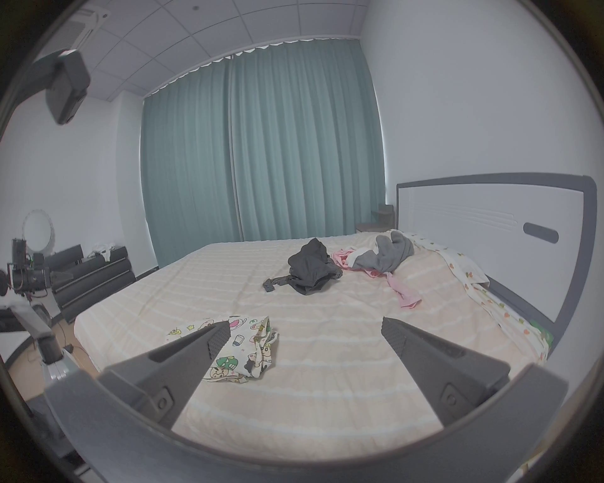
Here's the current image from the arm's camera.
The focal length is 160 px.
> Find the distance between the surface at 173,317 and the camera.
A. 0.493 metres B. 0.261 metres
A.
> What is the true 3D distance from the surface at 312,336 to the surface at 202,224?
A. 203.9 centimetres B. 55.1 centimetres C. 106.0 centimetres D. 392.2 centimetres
A.
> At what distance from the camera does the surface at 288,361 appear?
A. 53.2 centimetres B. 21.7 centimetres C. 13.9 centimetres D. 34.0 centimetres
D.
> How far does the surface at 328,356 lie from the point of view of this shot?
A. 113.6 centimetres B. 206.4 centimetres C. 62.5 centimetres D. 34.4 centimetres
D.
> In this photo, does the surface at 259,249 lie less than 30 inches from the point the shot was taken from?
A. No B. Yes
A.
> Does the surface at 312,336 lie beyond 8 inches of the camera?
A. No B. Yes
B.
